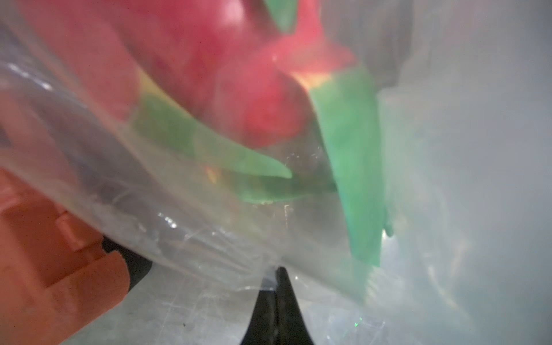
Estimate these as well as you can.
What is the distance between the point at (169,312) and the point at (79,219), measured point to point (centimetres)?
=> 9 cm
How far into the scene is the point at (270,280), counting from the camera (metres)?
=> 0.08 m
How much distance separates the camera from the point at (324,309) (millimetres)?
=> 125 mm
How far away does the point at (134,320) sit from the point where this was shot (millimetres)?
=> 146 mm
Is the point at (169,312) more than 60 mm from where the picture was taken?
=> yes
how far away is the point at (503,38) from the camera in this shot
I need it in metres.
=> 0.09 m
